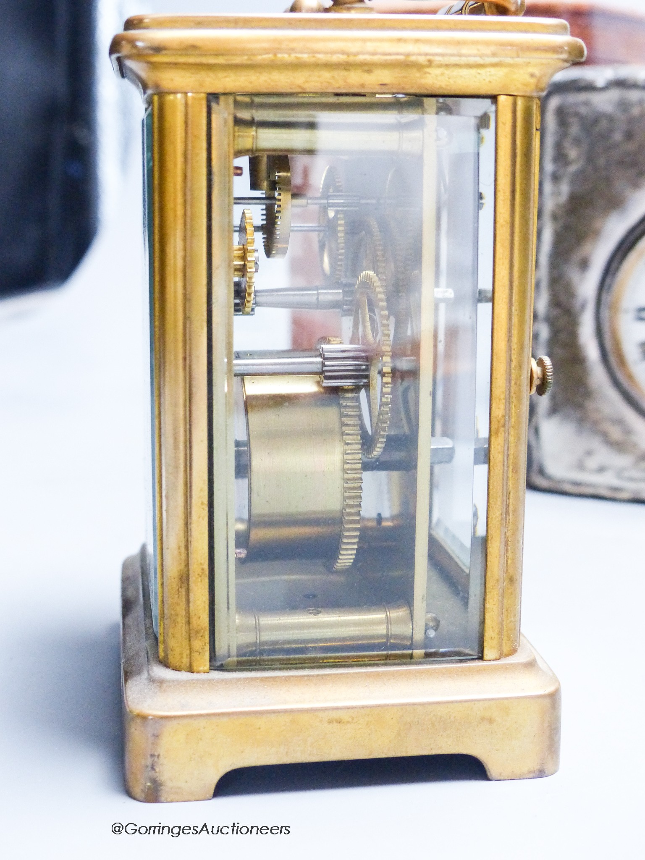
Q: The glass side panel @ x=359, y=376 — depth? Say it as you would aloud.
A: twenty-six centimetres
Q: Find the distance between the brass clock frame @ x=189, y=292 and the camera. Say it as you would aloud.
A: twenty-four centimetres
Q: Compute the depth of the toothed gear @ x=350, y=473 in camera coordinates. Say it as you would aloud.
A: twenty-six centimetres
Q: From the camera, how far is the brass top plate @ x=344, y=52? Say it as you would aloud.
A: twenty-three centimetres
